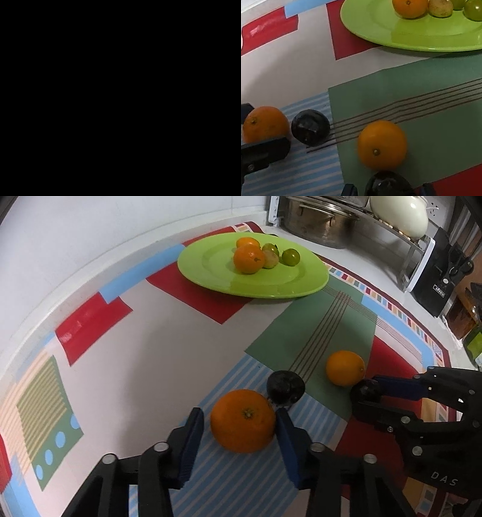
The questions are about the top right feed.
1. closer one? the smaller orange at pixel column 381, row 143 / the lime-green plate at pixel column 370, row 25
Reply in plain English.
The nearer one is the smaller orange.
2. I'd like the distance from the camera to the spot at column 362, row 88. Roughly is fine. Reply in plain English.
Looks like 7 in.
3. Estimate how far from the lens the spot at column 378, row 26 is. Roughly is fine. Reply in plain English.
About 9 in from the camera.
